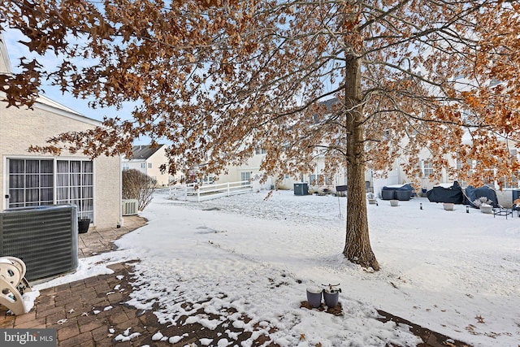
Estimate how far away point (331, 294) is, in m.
3.353
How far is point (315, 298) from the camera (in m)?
3.348
